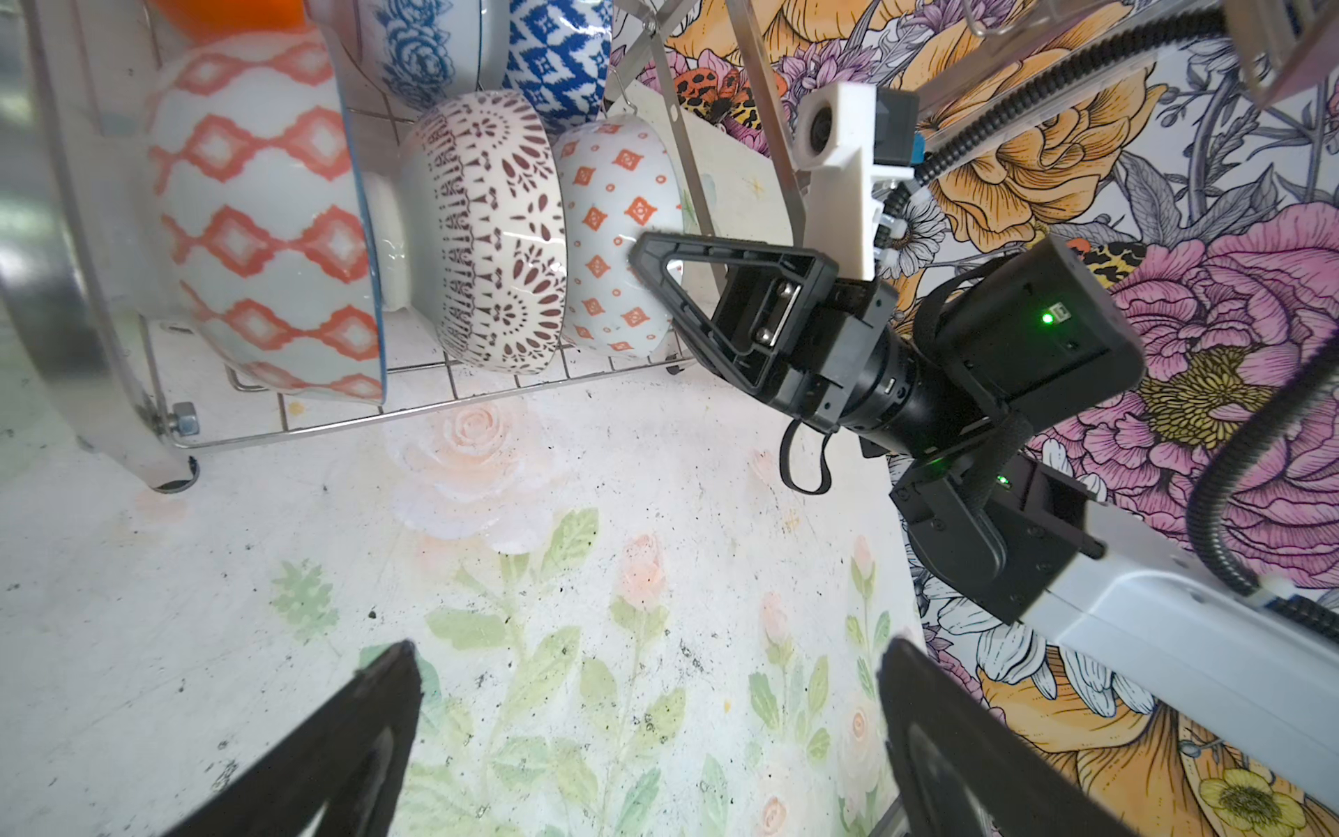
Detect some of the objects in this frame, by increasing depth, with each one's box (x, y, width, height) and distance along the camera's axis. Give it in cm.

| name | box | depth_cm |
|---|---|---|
| white red patterned bowl | [146, 29, 239, 374] | 11.6 |
| white brown patterned bowl | [368, 91, 199, 282] | 16.3 |
| blue white patterned bowl | [305, 0, 205, 110] | 19.4 |
| blue white patterned bowl | [504, 0, 108, 133] | 22.6 |

